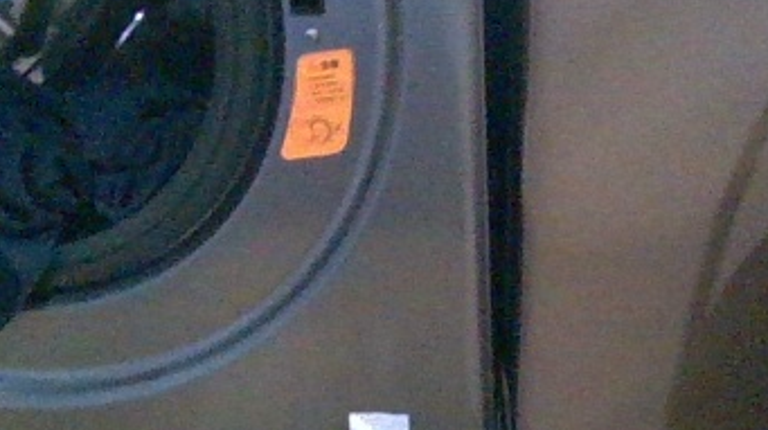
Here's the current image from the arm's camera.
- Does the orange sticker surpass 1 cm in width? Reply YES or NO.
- YES.
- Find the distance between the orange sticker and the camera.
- 41.1 cm.
